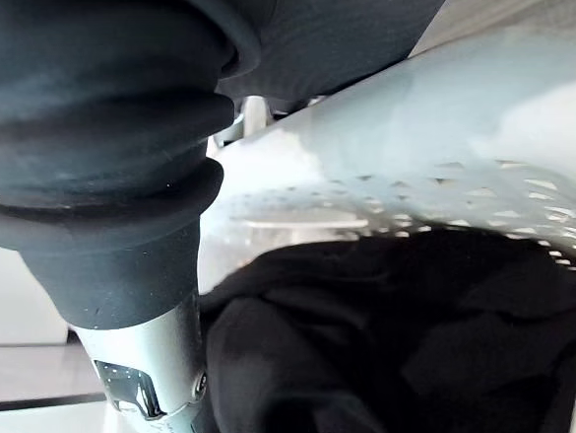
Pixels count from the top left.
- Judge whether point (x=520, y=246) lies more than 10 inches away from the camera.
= No.
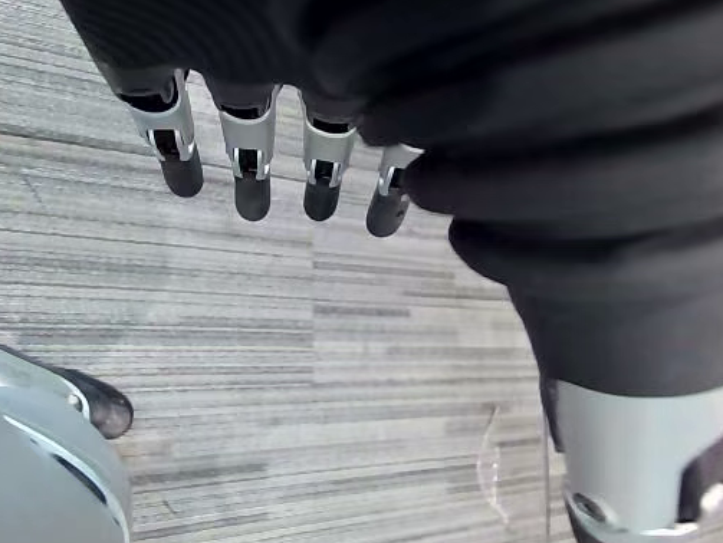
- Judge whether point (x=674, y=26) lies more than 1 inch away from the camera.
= Yes.
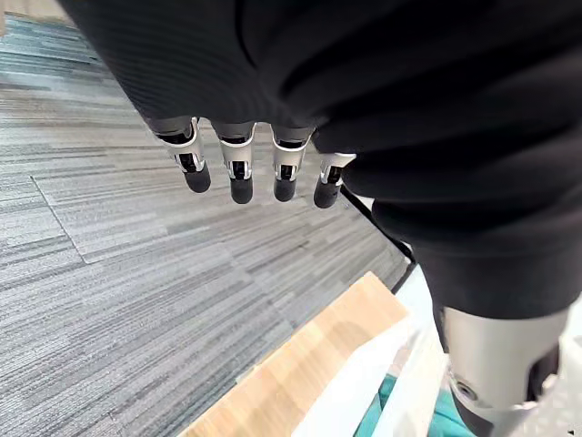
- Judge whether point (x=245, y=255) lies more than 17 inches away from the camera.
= Yes.
